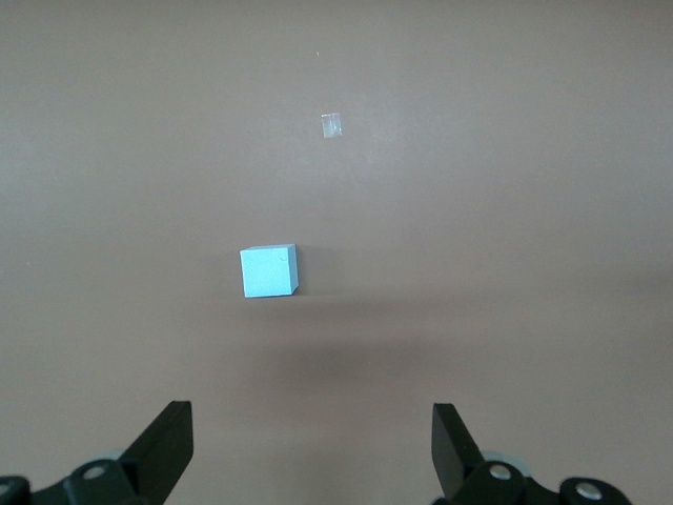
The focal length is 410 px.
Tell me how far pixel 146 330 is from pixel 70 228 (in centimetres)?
18.1

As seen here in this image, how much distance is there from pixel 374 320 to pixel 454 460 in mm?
463

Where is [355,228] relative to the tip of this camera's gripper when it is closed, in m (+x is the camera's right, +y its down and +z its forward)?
(0.033, -0.101, 0.399)

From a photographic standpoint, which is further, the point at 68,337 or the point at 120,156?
the point at 68,337

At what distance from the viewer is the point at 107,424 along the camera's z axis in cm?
62.2

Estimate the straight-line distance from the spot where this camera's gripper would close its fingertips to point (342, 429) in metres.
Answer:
0.484

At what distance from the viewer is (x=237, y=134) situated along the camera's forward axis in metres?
0.551

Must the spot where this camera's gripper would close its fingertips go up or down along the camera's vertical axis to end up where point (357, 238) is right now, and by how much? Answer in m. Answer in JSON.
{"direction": "up", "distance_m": 0.088}

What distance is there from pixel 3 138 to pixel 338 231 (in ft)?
1.593

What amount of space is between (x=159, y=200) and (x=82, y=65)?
0.671 ft

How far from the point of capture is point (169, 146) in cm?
55.8

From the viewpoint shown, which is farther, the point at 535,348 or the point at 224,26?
the point at 535,348

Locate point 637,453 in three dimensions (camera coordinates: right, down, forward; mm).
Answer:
(437, 288, 593)

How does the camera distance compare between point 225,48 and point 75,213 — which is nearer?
point 225,48

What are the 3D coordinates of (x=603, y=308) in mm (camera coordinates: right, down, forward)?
(368, 72, 565)

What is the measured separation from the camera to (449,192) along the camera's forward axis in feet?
1.807

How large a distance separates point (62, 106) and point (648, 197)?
0.805 m

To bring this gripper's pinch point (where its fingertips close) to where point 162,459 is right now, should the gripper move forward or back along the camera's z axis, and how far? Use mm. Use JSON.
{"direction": "back", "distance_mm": 39}

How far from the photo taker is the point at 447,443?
0.416 ft

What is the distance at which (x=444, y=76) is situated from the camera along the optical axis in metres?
0.529

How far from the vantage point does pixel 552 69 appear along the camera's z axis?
523mm

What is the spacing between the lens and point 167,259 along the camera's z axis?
581 mm

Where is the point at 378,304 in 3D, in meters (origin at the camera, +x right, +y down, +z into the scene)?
(0.054, 0.067, 0.577)

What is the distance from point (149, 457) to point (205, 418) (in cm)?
55.1

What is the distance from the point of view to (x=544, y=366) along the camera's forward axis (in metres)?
0.580
